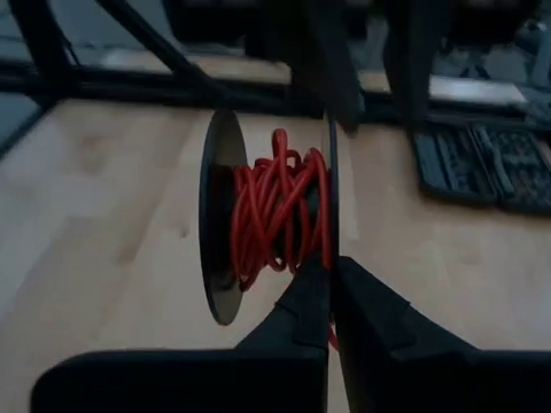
How far is the dark tool tray at pixel (454, 176) laterally from where the fingertips are?
Answer: right 7.2 inches
does the dark round disc at pixel (226, 297) fall within 0.67 inches of gripper tips
Reply YES or NO.
Answer: NO
How far off is the dark tool tray at pixel (454, 176) from whoever took this picture?
Answer: 18.0 inches
